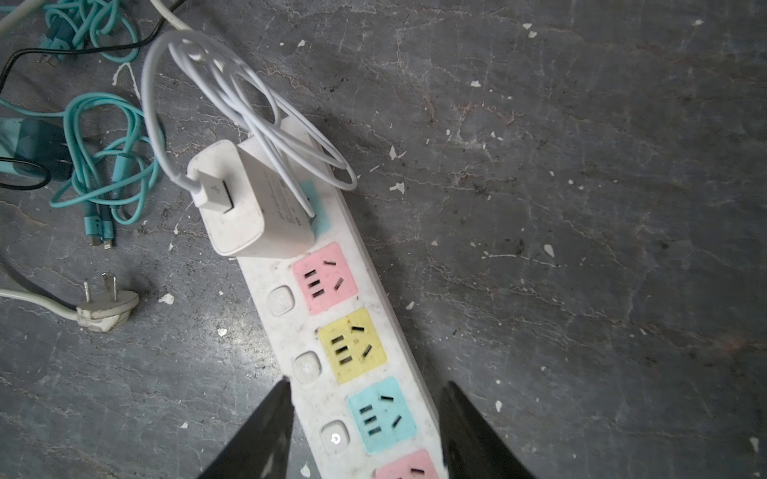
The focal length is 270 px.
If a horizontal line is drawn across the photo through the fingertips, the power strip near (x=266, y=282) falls above it.
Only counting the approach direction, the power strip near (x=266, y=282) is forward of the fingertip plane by 7.9 centimeters.
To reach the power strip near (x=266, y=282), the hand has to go left.
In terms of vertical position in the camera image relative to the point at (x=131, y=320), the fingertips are further down.
